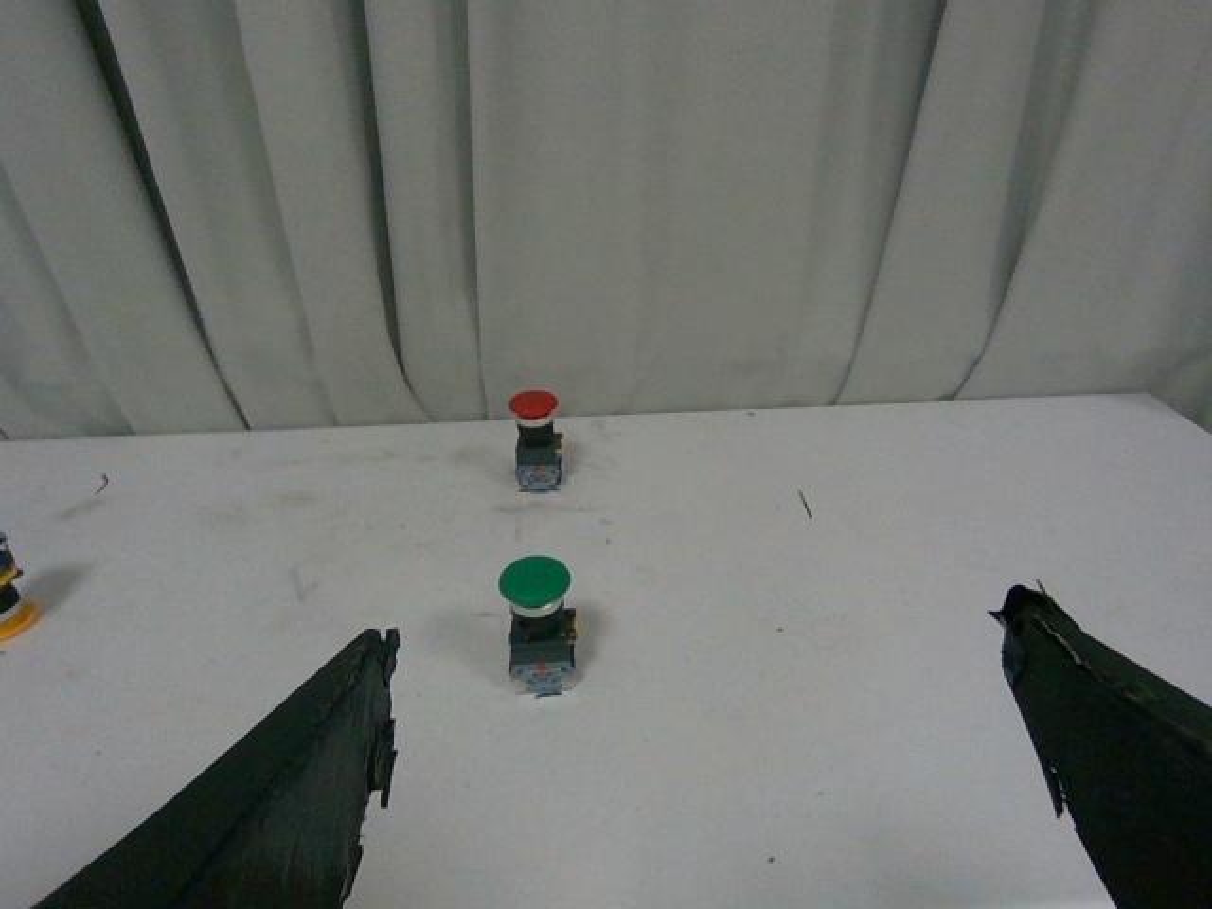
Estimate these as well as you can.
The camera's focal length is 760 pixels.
Q1. Does the green button at (533, 582) miss out on being the less distant of it and the red-capped button at (533, 406) from the lens?
A. no B. yes
A1. A

Q2. A gripper starting at the camera moves straight at a fixed speed. Which of the green button at (533, 582) or the red-capped button at (533, 406) takes more time to reach?
A. the green button B. the red-capped button
A2. B

